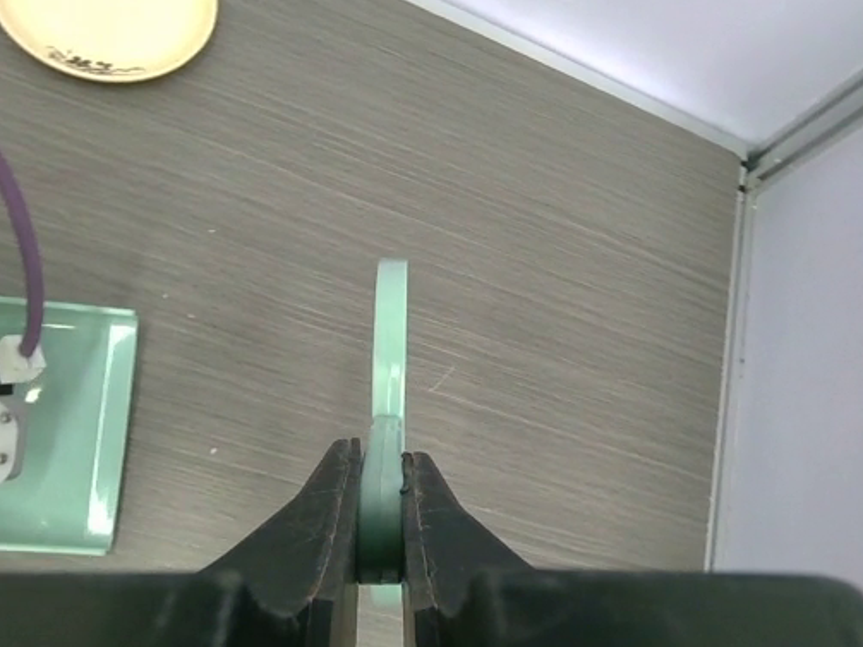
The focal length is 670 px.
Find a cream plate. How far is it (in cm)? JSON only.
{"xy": [107, 24], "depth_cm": 47.4}
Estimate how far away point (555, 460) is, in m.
0.491
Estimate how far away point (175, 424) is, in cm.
42.3
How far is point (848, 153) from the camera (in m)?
0.571
